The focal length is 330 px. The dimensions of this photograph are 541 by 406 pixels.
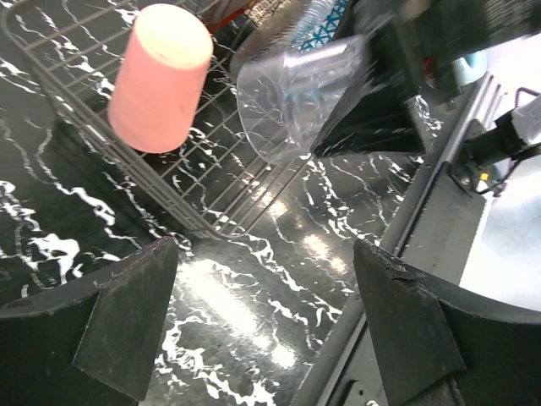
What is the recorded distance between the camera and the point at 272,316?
1.261ft

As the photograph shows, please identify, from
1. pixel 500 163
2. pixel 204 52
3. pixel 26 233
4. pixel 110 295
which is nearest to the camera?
pixel 110 295

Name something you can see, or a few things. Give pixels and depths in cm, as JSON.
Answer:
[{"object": "pink plastic cup", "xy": [161, 80], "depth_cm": 26.1}, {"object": "dish rack", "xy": [210, 169], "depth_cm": 40.5}]

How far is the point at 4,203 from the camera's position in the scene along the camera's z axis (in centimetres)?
30.3

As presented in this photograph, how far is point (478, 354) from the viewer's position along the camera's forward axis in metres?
0.065

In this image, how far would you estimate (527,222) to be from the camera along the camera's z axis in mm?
691

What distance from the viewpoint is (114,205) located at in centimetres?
34.4

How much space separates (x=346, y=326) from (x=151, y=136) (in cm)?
32.9

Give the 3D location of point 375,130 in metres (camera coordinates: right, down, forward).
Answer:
(0.066, -0.048, 0.209)

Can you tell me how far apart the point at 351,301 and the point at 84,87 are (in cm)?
41.7

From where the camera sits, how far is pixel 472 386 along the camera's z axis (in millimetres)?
68

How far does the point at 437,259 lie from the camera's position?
53.1 cm

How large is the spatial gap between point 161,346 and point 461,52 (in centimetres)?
34.0

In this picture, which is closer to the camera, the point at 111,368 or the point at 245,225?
the point at 111,368

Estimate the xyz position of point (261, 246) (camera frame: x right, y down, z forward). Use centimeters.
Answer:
(-1.2, 4.9, 40.5)

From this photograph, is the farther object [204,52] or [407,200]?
[407,200]

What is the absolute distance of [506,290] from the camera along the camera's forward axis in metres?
0.592

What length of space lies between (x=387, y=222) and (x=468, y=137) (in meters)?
0.325
